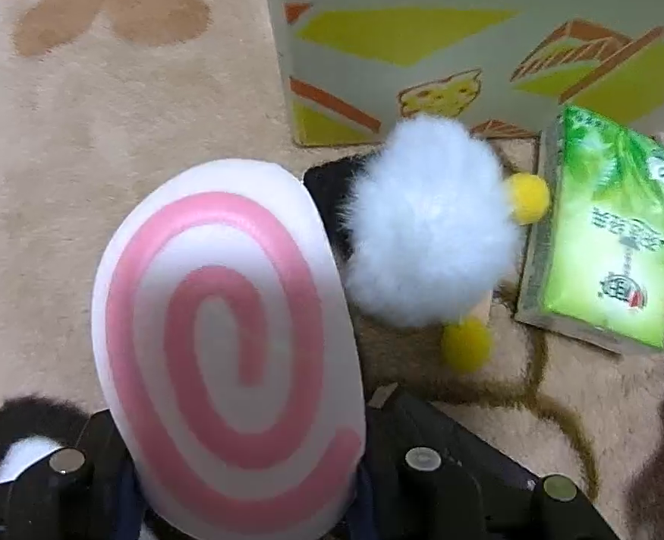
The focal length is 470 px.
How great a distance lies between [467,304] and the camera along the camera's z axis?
126 millimetres

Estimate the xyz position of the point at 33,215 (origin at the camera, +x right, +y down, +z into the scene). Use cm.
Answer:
(-11.2, -2.0, 15.0)

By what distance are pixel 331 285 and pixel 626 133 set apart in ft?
0.424

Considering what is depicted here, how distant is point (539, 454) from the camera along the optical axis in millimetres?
143

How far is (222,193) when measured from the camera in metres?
0.085

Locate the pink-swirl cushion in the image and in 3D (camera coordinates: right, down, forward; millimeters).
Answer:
(228, 356), at (-18, 15, 78)

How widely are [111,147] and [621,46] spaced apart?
18.5cm

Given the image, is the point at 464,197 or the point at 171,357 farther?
the point at 464,197

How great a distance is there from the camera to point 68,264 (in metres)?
0.147

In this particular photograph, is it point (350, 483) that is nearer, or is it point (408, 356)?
point (350, 483)

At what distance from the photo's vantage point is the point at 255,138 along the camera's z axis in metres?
0.165

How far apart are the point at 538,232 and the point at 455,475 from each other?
0.316 ft

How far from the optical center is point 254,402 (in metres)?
0.077

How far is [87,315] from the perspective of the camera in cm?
14.2

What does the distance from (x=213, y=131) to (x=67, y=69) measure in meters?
0.081

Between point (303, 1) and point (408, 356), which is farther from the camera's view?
point (408, 356)

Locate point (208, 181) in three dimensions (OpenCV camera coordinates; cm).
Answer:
(-2.3, -1.7, 8.6)

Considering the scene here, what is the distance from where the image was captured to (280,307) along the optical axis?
8.1 cm
